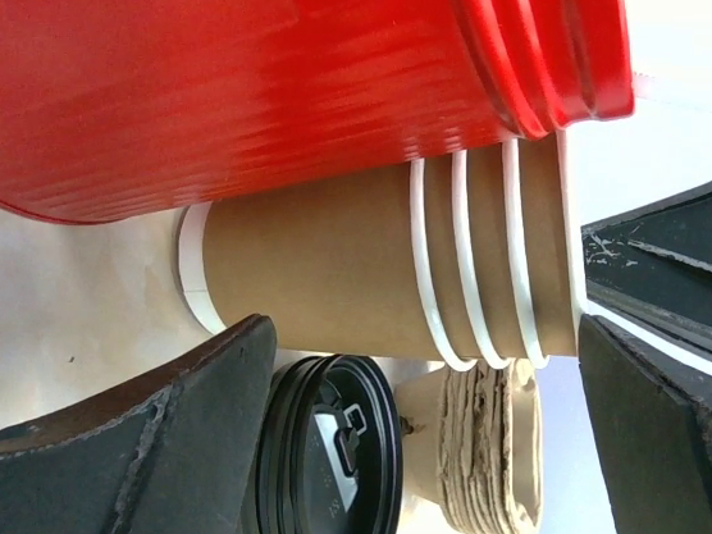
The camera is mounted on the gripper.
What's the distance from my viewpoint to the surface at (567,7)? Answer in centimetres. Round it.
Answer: Its depth is about 8 cm.
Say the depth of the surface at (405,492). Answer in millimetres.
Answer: It's 330 mm away.
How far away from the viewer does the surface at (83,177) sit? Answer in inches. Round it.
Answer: It's roughly 5 in from the lens.
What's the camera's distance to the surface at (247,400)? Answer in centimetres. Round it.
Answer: Approximately 13 cm.
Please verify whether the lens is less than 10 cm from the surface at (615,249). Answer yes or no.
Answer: No.
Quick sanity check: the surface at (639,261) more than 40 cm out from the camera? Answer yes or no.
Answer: No.
